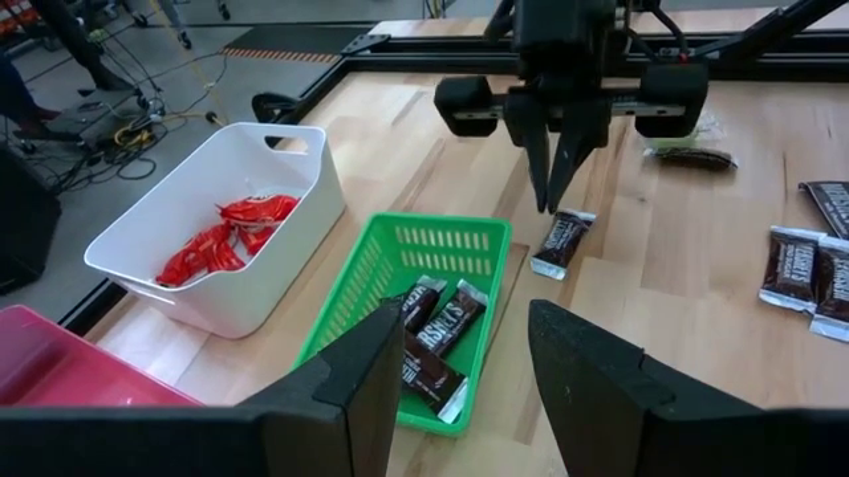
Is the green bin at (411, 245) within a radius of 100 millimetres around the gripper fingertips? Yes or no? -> No.
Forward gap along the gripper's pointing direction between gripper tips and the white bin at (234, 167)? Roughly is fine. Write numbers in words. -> Three hundred sixty millimetres.
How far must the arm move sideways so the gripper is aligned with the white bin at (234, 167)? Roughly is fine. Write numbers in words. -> Left two hundred nineteen millimetres.
